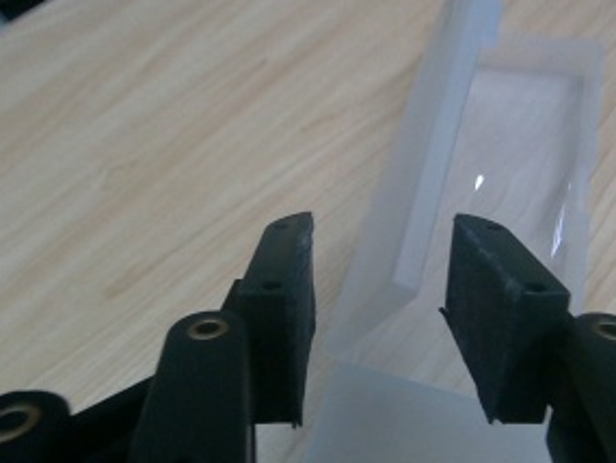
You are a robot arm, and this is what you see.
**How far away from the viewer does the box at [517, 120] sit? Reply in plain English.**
Depth: 8.3 inches.

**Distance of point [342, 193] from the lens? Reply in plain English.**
I'd estimate 8.3 inches.

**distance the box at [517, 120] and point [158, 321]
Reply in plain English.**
Straight line: 7.1 inches.

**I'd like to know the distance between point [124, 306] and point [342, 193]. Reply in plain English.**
Straight line: 4.1 inches.

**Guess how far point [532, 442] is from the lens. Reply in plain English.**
Around 5.6 inches.

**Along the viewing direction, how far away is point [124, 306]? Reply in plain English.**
Close to 8.0 inches.

